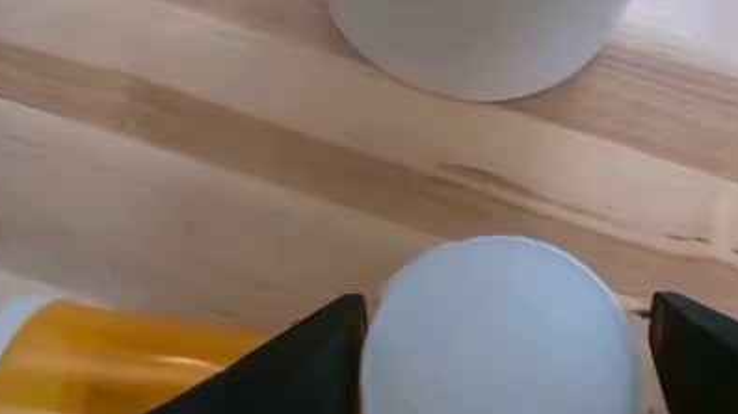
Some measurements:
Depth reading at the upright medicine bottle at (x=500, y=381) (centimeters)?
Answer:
I'd estimate 9.0 centimetres.
